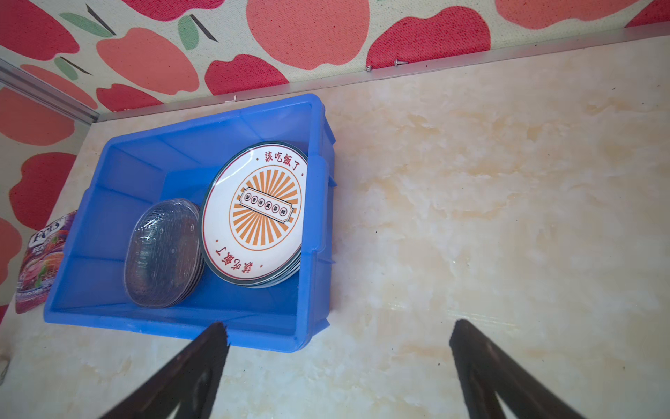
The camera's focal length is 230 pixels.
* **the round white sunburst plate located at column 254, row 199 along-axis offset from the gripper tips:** 22.9 centimeters.
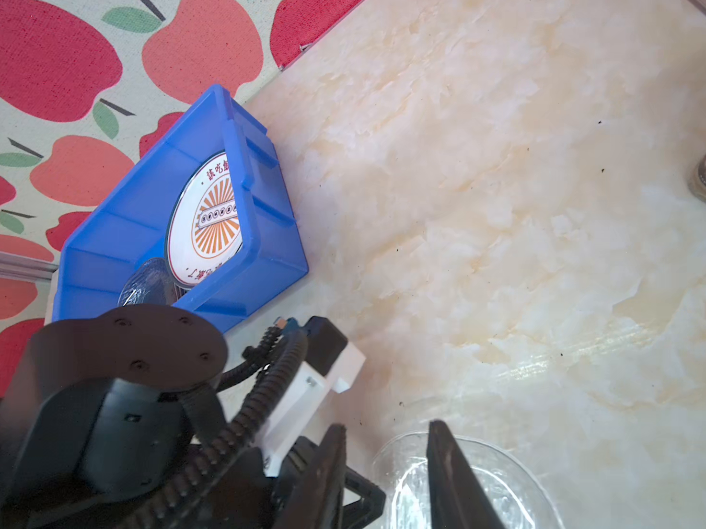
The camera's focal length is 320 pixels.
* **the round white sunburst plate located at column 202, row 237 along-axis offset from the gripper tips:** 33.3 centimeters.
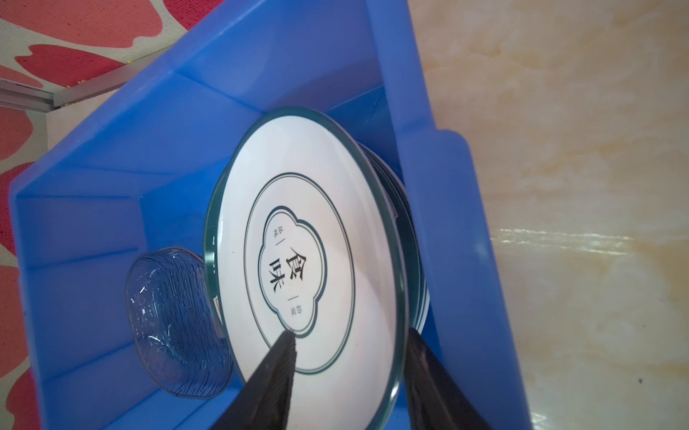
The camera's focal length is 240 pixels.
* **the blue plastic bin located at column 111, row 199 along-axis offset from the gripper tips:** 17.4 centimeters.
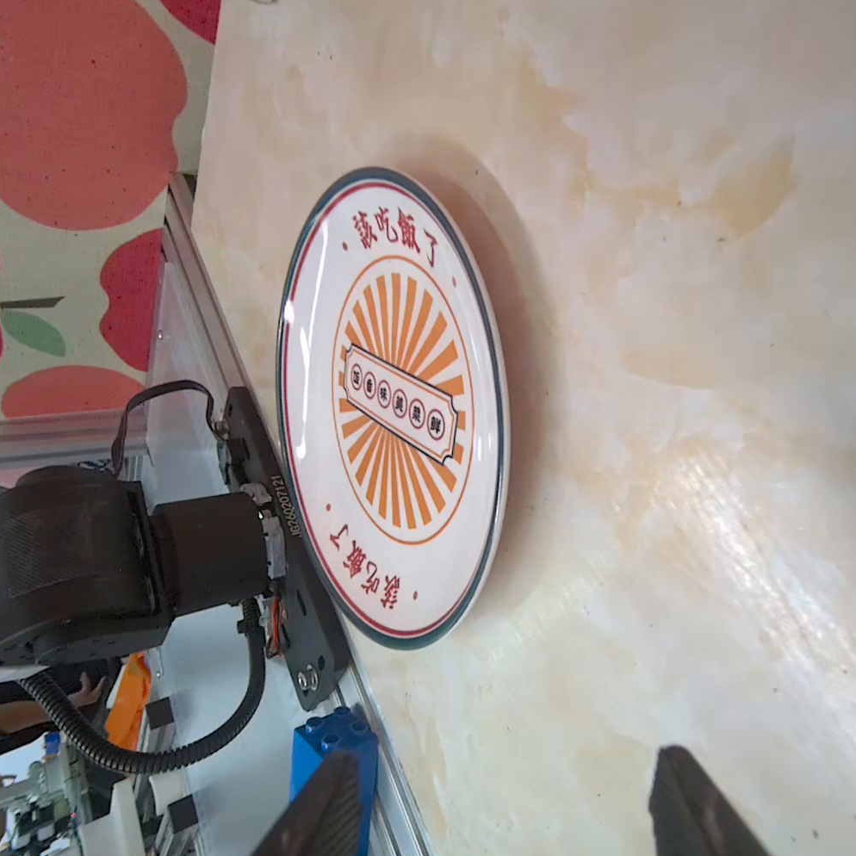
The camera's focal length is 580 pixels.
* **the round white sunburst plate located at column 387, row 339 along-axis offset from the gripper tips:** 17.9 centimeters.
